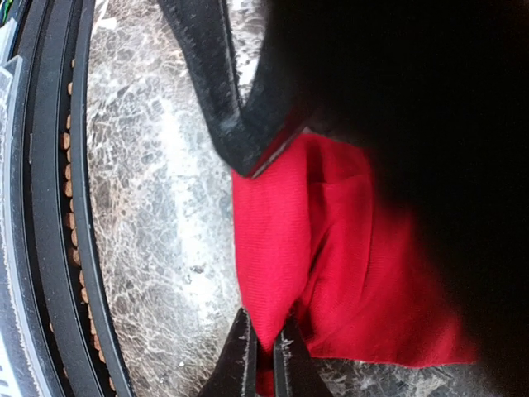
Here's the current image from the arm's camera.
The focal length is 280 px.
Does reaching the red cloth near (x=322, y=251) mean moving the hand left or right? Right!
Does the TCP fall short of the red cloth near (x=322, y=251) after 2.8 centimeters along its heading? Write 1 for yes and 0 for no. 0
